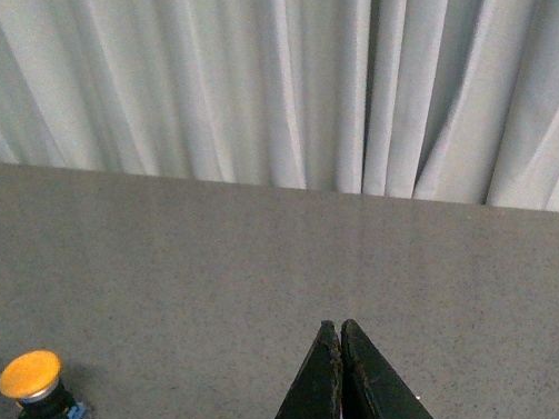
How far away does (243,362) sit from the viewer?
0.40 meters

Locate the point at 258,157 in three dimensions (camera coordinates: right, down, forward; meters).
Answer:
(-0.033, -0.082, 0.709)

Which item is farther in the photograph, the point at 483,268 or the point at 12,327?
the point at 483,268

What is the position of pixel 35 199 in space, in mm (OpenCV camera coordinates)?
(-383, -15, 714)

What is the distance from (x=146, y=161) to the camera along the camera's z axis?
0.77 metres

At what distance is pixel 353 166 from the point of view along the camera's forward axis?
64.6 cm

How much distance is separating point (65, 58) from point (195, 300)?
0.48 metres

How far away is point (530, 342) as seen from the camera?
39.3 cm

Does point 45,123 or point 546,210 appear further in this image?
point 45,123

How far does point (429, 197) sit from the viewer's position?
631 millimetres

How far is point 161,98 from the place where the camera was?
27.80 inches

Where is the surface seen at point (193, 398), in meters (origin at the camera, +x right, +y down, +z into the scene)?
(-0.072, 0.160, 0.368)

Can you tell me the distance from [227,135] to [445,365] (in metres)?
0.47

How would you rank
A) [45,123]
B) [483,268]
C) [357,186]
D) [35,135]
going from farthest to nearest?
[35,135] > [45,123] > [357,186] > [483,268]

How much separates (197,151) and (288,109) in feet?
0.58

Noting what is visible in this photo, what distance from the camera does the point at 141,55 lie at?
0.68 m

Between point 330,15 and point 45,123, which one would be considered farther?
point 45,123

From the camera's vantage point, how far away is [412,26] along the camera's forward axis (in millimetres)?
506

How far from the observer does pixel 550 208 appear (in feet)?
1.90

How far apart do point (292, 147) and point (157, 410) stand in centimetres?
41.2

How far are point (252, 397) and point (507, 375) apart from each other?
221 millimetres

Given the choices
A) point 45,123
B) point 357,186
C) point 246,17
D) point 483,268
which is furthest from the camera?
point 45,123

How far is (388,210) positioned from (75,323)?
1.374ft
